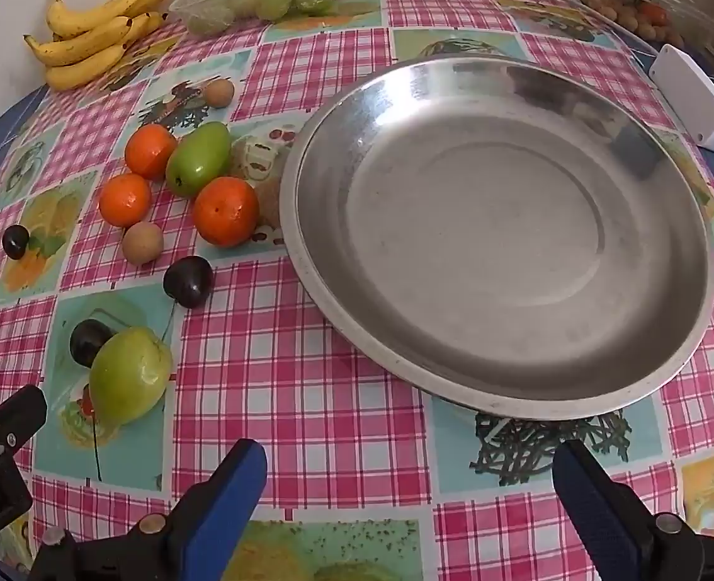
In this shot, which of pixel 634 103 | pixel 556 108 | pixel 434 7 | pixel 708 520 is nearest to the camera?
pixel 708 520

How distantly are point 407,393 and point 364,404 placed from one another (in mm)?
20

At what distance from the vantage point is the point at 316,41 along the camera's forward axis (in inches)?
12.04

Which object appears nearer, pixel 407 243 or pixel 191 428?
pixel 191 428

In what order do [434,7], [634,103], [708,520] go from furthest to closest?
[434,7], [634,103], [708,520]

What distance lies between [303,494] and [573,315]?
153 millimetres

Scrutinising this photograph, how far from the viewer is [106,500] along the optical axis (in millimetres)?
152

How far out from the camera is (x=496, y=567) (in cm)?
12.1

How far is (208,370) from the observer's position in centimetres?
18.0

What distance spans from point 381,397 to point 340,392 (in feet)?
0.061

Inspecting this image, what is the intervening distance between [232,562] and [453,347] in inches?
5.61

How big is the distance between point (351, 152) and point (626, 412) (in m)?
0.204

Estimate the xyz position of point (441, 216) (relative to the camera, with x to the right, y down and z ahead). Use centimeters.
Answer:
(4.5, -4.1, 20.3)

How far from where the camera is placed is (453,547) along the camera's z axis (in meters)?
0.128

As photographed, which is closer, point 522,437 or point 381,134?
point 522,437

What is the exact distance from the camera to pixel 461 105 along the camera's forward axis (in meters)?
0.235

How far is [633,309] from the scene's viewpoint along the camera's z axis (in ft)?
0.542

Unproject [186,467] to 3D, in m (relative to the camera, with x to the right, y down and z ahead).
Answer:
(-0.085, 0.081, 0.159)

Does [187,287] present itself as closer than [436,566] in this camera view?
No

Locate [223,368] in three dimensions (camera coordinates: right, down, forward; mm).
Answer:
(-66, 37, 179)

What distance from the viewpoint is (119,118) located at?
0.999ft

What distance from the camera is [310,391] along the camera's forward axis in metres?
0.169

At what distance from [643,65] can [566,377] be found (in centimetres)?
36.9
